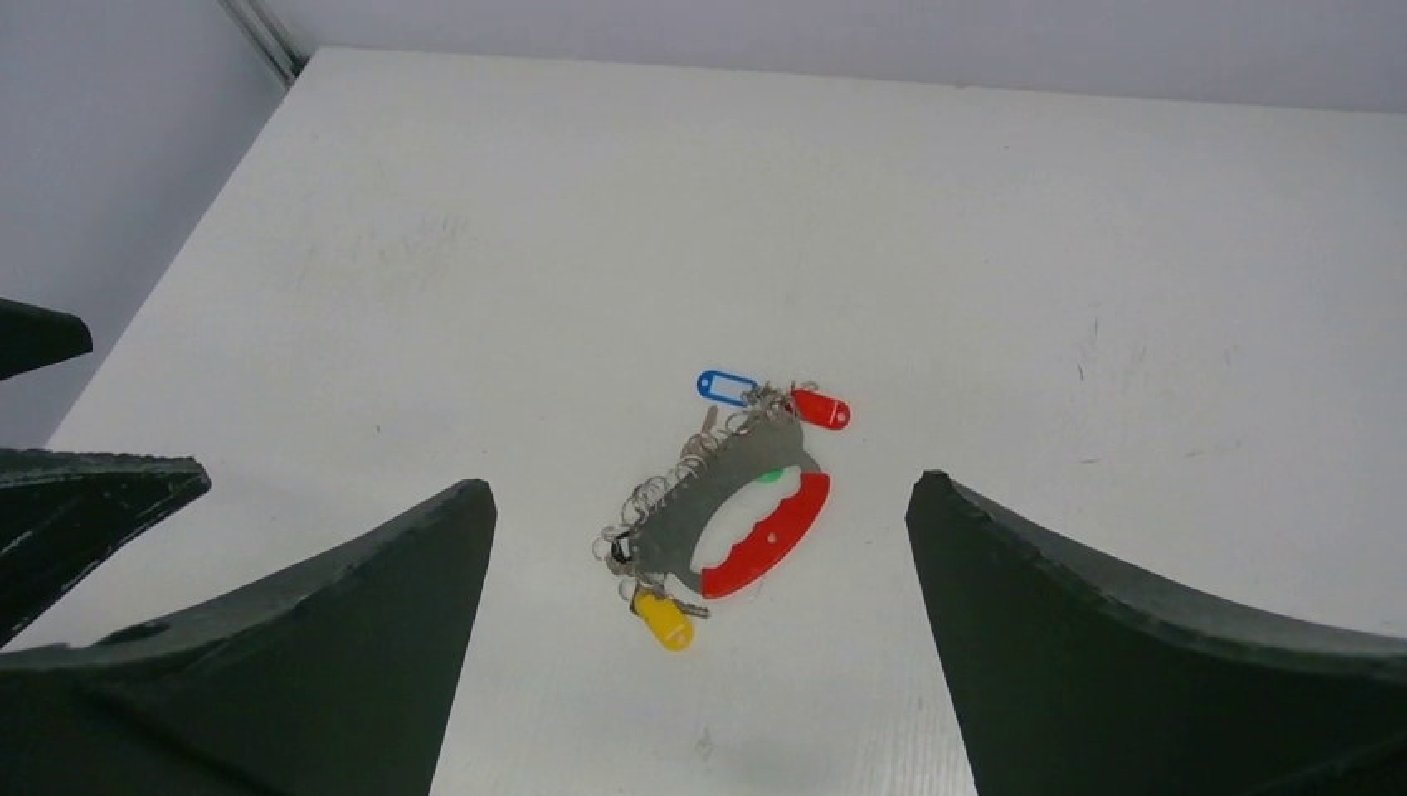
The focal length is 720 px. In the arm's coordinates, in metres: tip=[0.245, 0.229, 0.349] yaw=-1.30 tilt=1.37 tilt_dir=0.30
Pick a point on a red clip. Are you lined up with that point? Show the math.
Red clip: at (764, 531)
Going straight down, the gripper lands at: (780, 682)
Gap right in the picture ~ -0.006 m
Gap up in the picture ~ 0.096 m
Picture right, in the arm's axes = (cos(yaw), sin(yaw)) = (cos(-1.30), sin(-1.30)) = (0.267, -0.964)
Picture up, in the arm's axes = (-sin(yaw), cos(yaw)) = (0.964, 0.267)
Move = gap right * picture right + gap up * picture up = -0.006 * (0.267, -0.964) + 0.096 * (0.964, 0.267) = (0.091, 0.031) m
New position = tip + move = (0.245, 0.229) + (0.091, 0.031) = (0.336, 0.260) m
Length of the move = sqrt(0.091**2 + 0.031**2) = 0.096 m
Lined up (within 0.02 m)? 0.096 >= 0.02, so no
